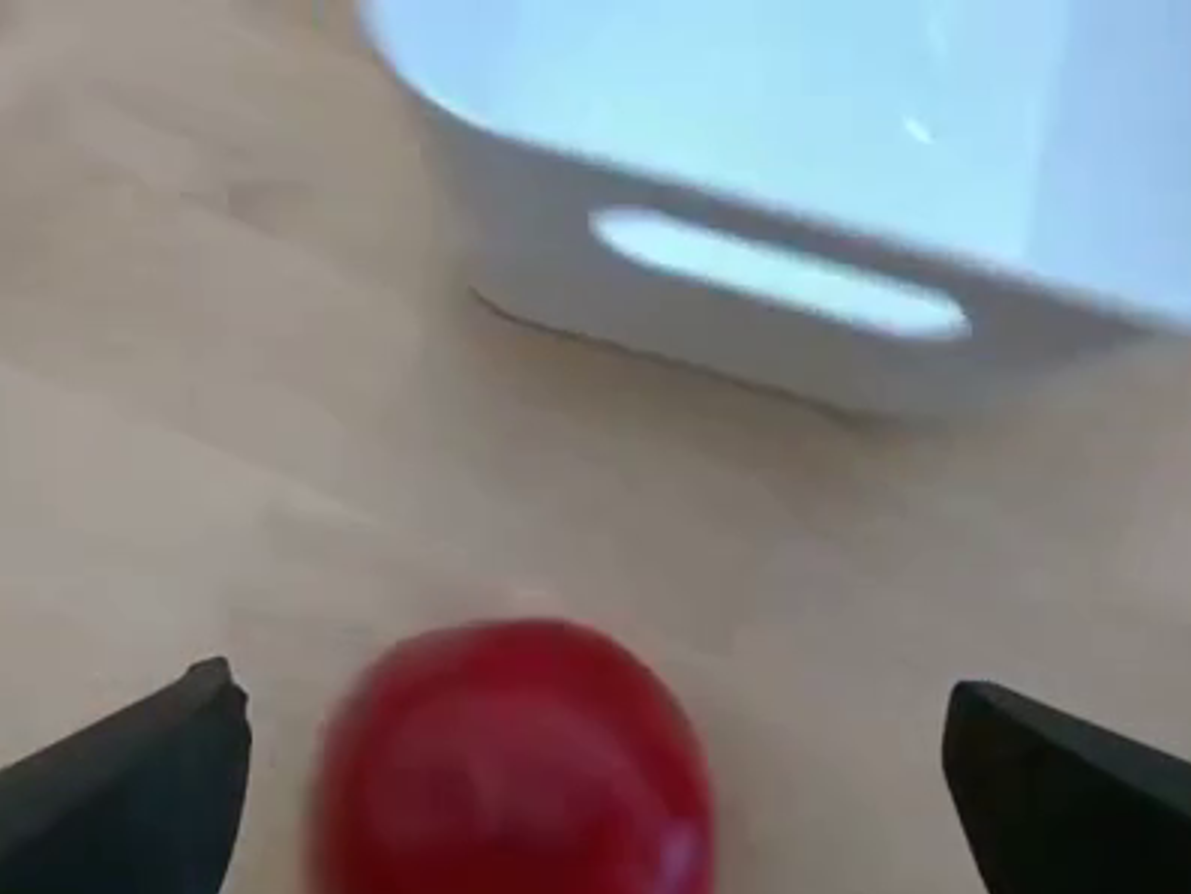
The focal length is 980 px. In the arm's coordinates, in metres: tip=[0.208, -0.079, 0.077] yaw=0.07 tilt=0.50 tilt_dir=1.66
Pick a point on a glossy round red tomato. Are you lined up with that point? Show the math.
Glossy round red tomato: at (511, 835)
Spot straight below the gripper: (595, 707)
Offset right in the image ≈ -0.013 m
Offset up in the image ≈ -0.018 m
Image right, in the arm's axes = (cos(yaw), sin(yaw)) = (cos(0.07), sin(0.07)) = (0.998, 0.070)
Image up, in the arm's axes = (-sin(yaw), cos(yaw)) = (-0.070, 0.998)
Move = offset right * image right + offset up * image up = -0.013 * (0.998, 0.070) + (-0.018) * (-0.070, 0.998) = (-0.012, -0.019) m
New position = tip + move = (0.208, -0.079) + (-0.012, -0.019) = (0.196, -0.098) m
Distance to move = sqrt((-0.012)^2 + (-0.019)^2) = 0.022 m
Lined up (within 0.02 m)? 0.022 >= 0.02, so no
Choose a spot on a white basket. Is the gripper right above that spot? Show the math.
White basket: at (787, 166)
Spot straight below the gripper: (595, 707)
Offset right in the image ≈ 0.046 m
Offset up in the image ≈ 0.116 m
Image right, in the arm's axes = (cos(yaw), sin(yaw)) = (cos(0.07), sin(0.07)) = (0.998, 0.070)
Image up, in the arm's axes = (-sin(yaw), cos(yaw)) = (-0.070, 0.998)
Move = offset right * image right + offset up * image up = 0.046 * (0.998, 0.070) + 0.116 * (-0.070, 0.998) = (0.038, 0.119) m
New position = tip + move = (0.208, -0.079) + (0.038, 0.119) = (0.246, 0.040) m
Distance to move = sqrt(0.038^2 + 0.119^2) = 0.125 m
Lined up (within 0.02 m)? 0.125 >= 0.02, so no
